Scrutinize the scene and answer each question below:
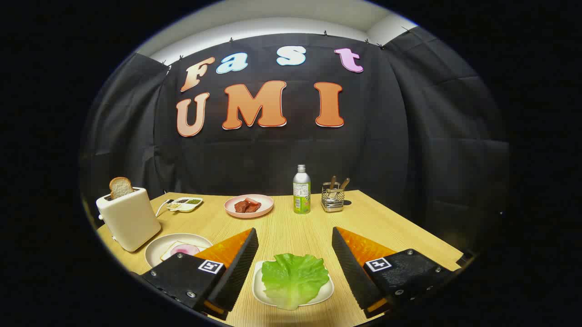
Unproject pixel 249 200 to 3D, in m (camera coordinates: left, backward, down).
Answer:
(0.187, -0.588, 0.145)

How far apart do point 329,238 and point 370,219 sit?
18.1 centimetres

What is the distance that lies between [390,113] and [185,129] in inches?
50.89

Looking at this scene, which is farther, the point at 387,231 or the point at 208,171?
the point at 208,171

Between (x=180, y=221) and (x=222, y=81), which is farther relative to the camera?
(x=222, y=81)

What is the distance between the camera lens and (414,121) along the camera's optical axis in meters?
0.535

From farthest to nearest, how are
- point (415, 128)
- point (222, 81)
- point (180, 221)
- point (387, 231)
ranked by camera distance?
point (222, 81)
point (415, 128)
point (180, 221)
point (387, 231)

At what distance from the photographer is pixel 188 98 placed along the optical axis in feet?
2.428

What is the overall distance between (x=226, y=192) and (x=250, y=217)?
461mm

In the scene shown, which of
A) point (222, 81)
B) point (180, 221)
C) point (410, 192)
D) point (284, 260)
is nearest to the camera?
point (284, 260)

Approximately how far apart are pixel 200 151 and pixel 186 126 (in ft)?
0.828

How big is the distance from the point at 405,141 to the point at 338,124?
384 mm

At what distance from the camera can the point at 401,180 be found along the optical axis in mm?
644

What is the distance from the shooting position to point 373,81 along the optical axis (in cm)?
64.4

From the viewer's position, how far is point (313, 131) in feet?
2.482

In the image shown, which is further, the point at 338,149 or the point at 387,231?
the point at 338,149

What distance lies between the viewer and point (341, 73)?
664 millimetres

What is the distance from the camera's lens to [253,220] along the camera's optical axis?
1.602 feet

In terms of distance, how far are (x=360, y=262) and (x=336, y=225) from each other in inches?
15.29

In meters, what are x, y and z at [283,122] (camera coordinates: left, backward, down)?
(0.056, -0.752, -0.287)

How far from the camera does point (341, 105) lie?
28.05 inches

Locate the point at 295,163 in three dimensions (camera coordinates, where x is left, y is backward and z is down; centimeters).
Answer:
(-0.7, -80.2, -3.6)

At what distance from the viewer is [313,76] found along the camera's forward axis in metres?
0.680
